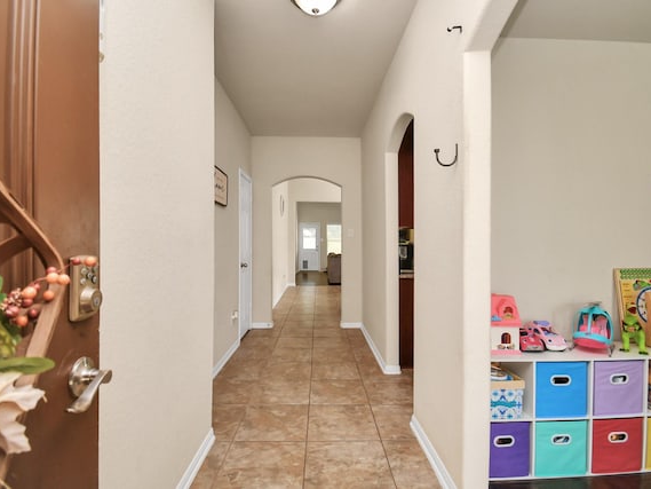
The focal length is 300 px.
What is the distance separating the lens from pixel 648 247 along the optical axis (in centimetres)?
208

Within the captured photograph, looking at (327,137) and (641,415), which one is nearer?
(641,415)

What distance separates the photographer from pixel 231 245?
11.1ft

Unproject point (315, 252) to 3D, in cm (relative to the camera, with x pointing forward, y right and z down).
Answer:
(1192, -42, 32)

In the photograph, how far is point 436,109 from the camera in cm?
170

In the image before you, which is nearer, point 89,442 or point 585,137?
point 89,442

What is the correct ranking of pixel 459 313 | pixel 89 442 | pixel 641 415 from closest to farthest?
pixel 89 442
pixel 459 313
pixel 641 415

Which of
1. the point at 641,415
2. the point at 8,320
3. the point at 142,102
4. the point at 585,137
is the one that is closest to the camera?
the point at 8,320

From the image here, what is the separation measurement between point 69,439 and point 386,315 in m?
2.57

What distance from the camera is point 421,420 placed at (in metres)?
1.90

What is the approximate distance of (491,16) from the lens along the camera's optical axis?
1.23 metres

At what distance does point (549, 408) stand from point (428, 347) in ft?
2.20

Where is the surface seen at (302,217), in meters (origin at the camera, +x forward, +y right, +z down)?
(11.73, -0.90, -1.07)

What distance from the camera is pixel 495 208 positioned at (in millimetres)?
2007

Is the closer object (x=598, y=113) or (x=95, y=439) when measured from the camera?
(x=95, y=439)

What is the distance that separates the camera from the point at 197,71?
64.0 inches

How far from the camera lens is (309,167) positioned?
441cm

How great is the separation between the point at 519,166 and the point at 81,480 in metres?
2.46

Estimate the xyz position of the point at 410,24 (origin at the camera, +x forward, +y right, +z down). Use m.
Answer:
(2.12, 0.58, -1.52)

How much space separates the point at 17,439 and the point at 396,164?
116 inches

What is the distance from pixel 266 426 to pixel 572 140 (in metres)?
2.79

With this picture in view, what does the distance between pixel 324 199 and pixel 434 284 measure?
8.43 meters

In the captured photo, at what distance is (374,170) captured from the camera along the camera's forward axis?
3.46 meters
